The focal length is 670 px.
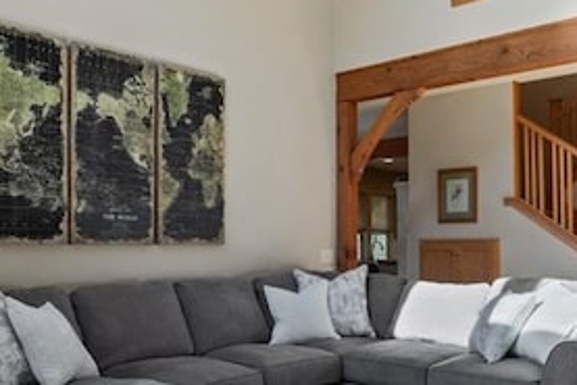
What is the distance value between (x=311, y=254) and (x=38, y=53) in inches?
102

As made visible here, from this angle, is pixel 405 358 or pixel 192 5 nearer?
pixel 405 358

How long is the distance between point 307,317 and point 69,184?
162 centimetres

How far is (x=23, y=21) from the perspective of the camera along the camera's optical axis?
375cm

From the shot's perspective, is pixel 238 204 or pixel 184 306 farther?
pixel 238 204

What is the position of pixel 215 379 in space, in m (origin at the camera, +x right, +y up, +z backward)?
(-0.35, -0.91, -3.19)

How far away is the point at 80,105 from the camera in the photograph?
154 inches

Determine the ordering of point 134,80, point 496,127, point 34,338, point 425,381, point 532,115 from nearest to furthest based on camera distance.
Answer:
point 34,338, point 425,381, point 134,80, point 496,127, point 532,115

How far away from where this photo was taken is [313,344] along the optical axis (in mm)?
4067

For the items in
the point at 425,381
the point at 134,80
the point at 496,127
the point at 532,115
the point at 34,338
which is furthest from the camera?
the point at 532,115

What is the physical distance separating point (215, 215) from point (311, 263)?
1.11 metres

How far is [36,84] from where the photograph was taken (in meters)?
3.73

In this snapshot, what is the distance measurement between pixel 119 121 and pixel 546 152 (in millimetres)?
4779

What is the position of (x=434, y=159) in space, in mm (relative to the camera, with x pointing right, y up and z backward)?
(1489, 325, -6768)

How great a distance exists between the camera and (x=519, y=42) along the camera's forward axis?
455 cm

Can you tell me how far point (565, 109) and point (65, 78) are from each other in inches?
219

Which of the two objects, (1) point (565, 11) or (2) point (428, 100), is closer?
(1) point (565, 11)

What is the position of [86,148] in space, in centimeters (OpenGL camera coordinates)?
(-114, 24, -392)

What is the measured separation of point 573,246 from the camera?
217 inches

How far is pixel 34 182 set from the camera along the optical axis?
3685mm

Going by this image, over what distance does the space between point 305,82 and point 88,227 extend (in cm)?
231

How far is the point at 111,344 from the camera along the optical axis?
135 inches

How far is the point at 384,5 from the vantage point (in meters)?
5.45
